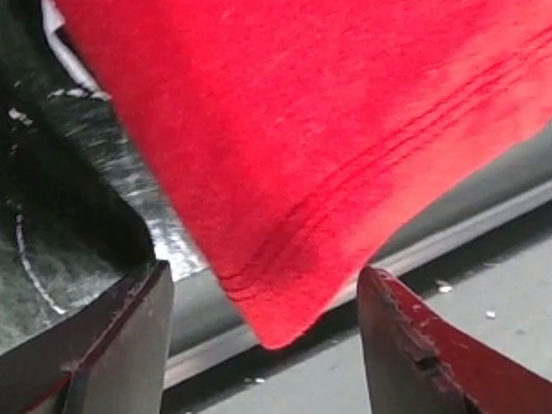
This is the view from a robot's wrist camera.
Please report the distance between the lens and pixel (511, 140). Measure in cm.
17.0 centimeters.
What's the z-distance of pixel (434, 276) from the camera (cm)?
20.7 centimeters.
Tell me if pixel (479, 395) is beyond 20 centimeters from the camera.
No.
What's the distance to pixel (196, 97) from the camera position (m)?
0.129 meters.
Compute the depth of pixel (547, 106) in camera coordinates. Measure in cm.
17.1 centimeters.
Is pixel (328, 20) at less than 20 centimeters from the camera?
Yes.
